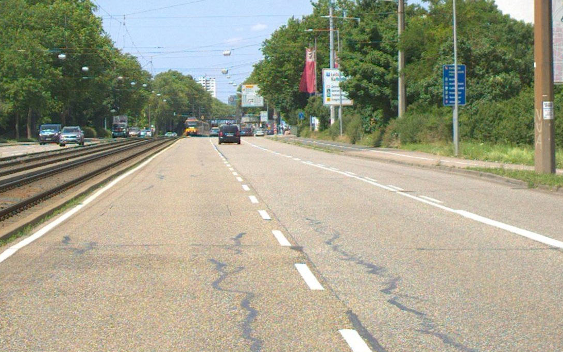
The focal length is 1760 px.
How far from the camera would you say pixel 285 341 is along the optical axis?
40.5 ft

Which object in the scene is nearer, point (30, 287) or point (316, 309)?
point (316, 309)

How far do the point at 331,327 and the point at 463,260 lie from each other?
6530mm

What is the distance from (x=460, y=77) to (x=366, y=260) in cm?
6100

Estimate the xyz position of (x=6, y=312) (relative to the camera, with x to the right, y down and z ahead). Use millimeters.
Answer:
(-2204, 1085, 14120)

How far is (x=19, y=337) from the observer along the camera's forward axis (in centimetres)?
1249

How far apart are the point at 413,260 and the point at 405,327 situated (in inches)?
250

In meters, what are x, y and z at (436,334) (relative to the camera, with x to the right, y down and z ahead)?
(1.13, 1.15, 12.89)

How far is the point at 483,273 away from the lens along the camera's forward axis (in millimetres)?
18055

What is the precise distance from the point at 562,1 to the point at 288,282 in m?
37.7

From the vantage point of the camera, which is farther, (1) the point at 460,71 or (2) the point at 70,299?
(1) the point at 460,71

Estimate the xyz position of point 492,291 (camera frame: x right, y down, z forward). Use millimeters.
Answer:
(1913, 1040, 16101)

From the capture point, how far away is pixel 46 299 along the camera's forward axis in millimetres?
15134

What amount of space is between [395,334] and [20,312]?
3.19 metres

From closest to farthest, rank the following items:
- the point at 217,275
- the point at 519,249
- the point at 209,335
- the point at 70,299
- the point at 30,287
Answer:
the point at 209,335 < the point at 70,299 < the point at 30,287 < the point at 217,275 < the point at 519,249

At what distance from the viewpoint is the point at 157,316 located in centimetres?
1382

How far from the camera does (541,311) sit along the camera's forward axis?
47.0 feet

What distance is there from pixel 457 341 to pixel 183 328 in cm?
212

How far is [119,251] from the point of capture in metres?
20.7

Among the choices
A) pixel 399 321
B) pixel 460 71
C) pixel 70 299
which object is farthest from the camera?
pixel 460 71

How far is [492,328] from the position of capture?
1320 cm

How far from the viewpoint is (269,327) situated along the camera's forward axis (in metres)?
13.2

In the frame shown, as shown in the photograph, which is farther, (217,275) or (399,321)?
(217,275)
